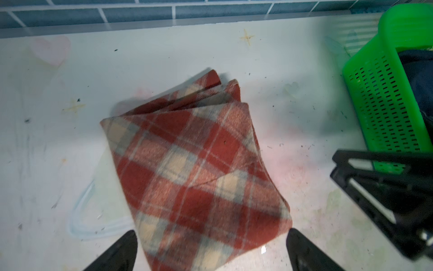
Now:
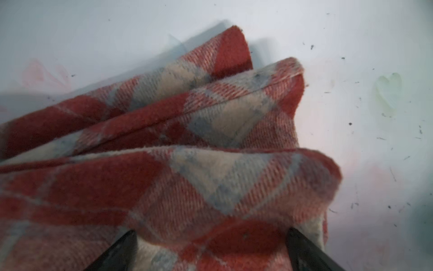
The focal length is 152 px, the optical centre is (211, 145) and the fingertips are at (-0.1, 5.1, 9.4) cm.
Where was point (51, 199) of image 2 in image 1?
[156, 122]
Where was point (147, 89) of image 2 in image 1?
[181, 94]
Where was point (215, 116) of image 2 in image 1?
[207, 101]
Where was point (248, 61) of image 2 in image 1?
[219, 81]
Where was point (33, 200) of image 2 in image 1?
[151, 122]
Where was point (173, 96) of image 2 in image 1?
[191, 96]
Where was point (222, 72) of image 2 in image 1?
[209, 86]
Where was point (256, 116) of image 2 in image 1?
[222, 100]
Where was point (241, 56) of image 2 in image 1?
[216, 80]
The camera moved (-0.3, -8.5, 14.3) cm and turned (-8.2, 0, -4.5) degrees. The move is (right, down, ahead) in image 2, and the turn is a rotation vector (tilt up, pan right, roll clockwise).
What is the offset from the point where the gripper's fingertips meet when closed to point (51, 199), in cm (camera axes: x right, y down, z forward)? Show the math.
In image 1: (156, 122)
Lens distortion: small
Without the rotation = (156, 122) rotated by (8.2, 0, 4.5) degrees = (157, 95)
Parallax in x = 157 - 51 = 106 px
Pixels from centre = 157 - 211 = -54 px
Depth = (focal length · move right - pixels from centre · move ahead) / parallax = (152 · (-0.3) - (-54) · 14.3) / 106 = (-45.6 - (-772.2)) / 106 = 726.6 / 106 = 6.9 cm
Right of the camera ≈ -7.3 cm
Down from the camera ≈ 2.2 cm
Offset = (right, down, depth) - fingertips = (-7.3, 2.2, 6.9) - (-0.1, 5.1, 9.4) = (-7.2, -2.9, -2.5) cm
If I closed now, would that point be between the fingertips? no
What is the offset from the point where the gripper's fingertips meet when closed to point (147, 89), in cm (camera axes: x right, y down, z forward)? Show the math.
In image 1: (181, 94)
Lens distortion: small
Without the rotation = (181, 94) rotated by (8.2, 0, 4.5) degrees = (184, 66)
Parallax in x = 184 - 147 = 37 px
Pixels from centre = 184 - 211 = -27 px
Depth = (focal length · move right - pixels from centre · move ahead) / parallax = (152 · (-0.3) - (-27) · 14.3) / 37 = (-45.6 - (-386.1)) / 37 = 340.5 / 37 = 9.2 cm
Right of the camera ≈ -3.9 cm
Down from the camera ≈ -3.1 cm
Offset = (right, down, depth) - fingertips = (-3.9, -3.1, 9.2) - (-0.1, 5.1, 9.4) = (-3.8, -8.2, -0.2) cm
If I closed now, would that point be between the fingertips? no
